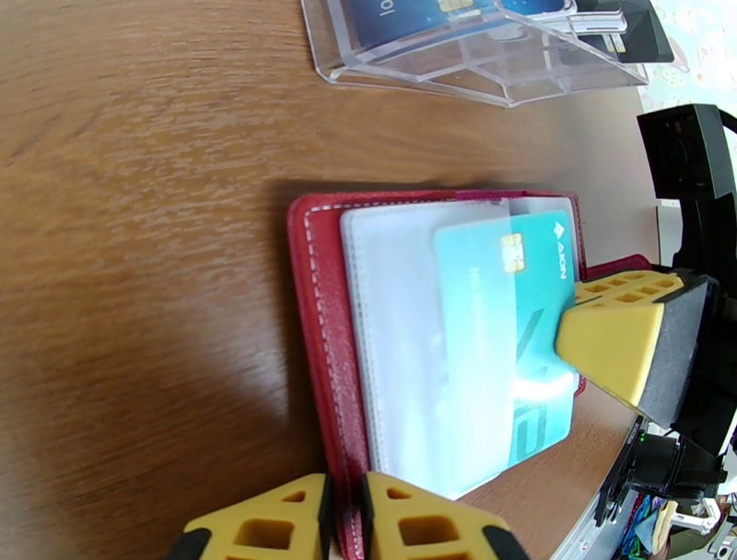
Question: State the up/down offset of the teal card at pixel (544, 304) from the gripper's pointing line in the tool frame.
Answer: A correction of 1.1 inches up.

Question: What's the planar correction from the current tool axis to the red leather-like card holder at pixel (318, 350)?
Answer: It needs 0.4 inches left and 1.4 inches up.

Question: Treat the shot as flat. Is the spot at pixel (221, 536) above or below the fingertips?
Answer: In the shot, the spot at pixel (221, 536) is below the fingertips.

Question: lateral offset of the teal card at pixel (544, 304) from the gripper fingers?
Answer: 2.3 inches right, approximately.

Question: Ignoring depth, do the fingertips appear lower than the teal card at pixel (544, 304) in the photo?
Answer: Yes.

